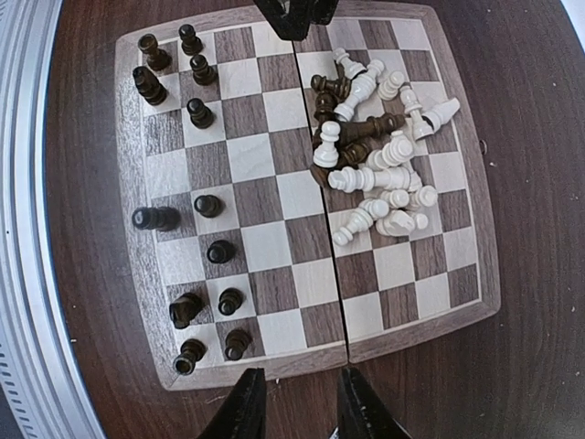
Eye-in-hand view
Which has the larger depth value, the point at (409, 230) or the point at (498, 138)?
the point at (498, 138)

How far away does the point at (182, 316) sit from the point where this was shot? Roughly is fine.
17 centimeters

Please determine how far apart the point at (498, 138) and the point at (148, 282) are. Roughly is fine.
33 centimeters

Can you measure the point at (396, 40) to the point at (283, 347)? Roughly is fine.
26 centimeters

